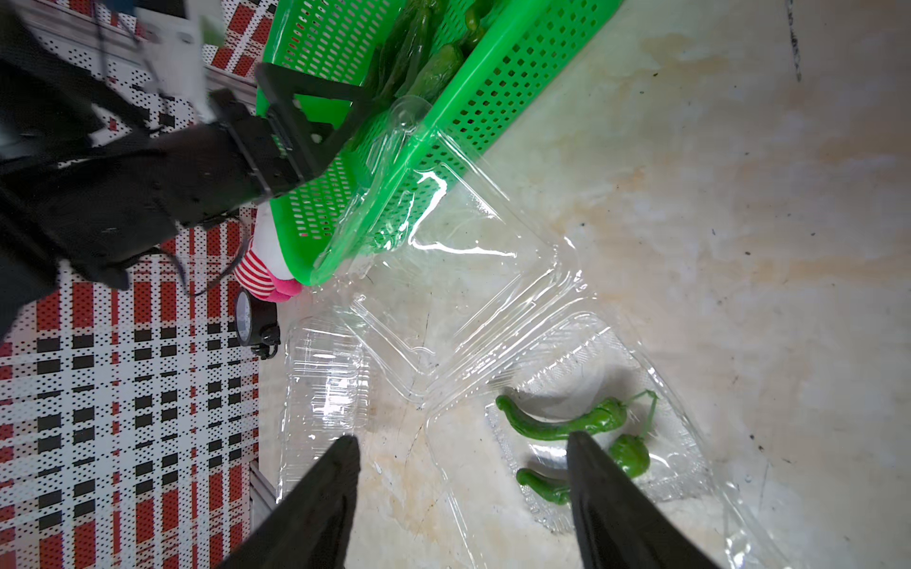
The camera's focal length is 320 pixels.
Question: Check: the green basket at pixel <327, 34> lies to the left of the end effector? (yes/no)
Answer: Yes.

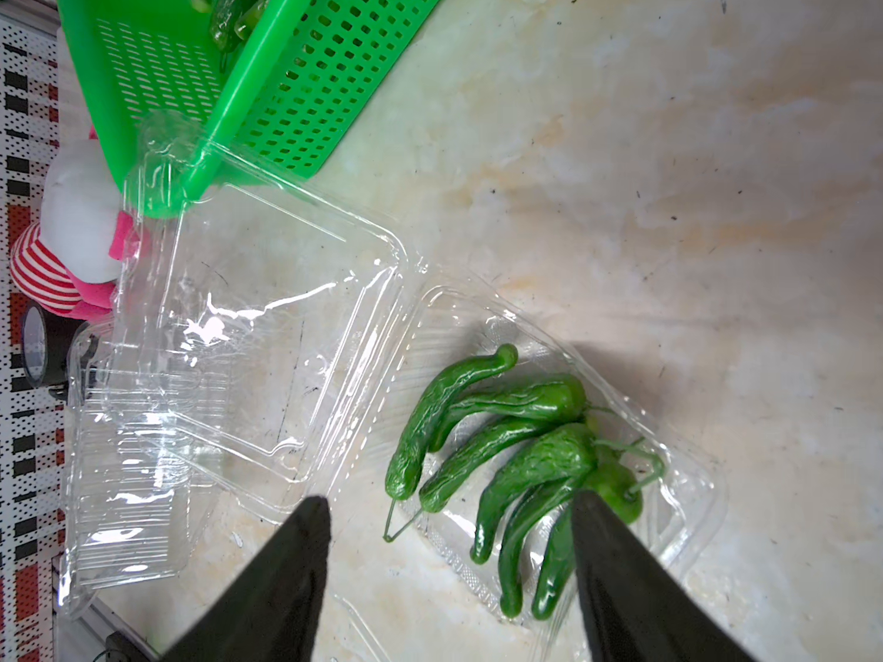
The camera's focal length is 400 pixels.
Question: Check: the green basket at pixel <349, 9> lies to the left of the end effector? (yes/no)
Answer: Yes.

